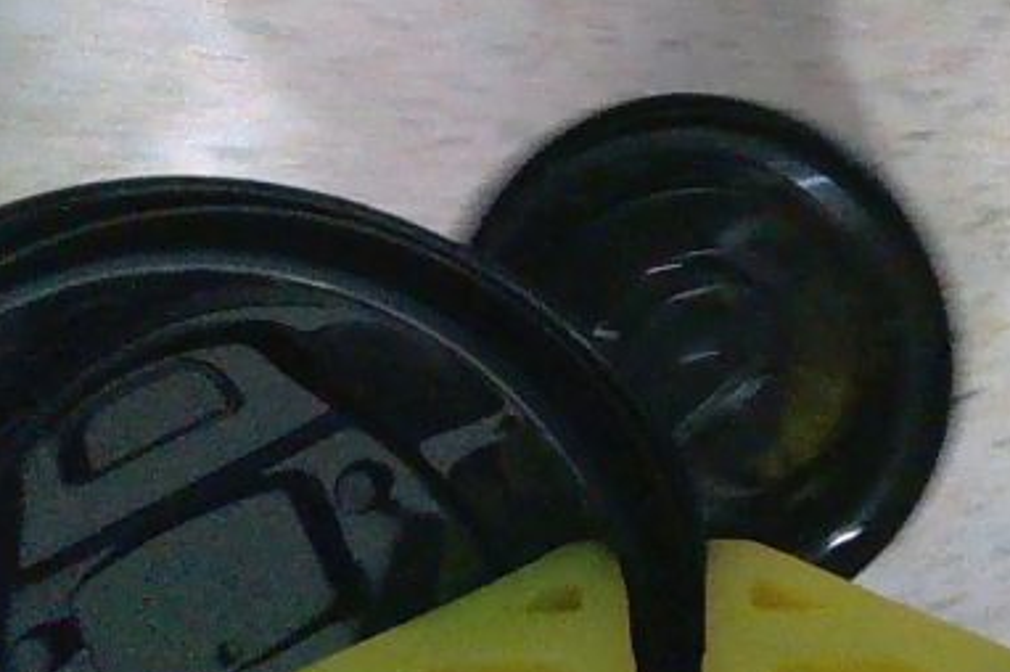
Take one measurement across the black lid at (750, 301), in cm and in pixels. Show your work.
Actual size ≈ 8.2 cm
Edge pixels: (596, 116), (916, 500)
Apparent size = √((916 - 596)² + (500 - 116)²) = 500 px
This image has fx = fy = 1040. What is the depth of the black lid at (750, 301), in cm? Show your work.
Distance from the camera = focal length × actual size / apparent size = 1040 × 8.2 / 500 = 17.1 cm
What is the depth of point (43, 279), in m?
0.085
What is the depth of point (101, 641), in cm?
9.8
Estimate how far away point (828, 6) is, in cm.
21.2
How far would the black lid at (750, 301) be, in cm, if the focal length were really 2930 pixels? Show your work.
Distance from the camera = focal length × actual size / apparent size = 2930 × 8.2 / 500 = 48.1 cm
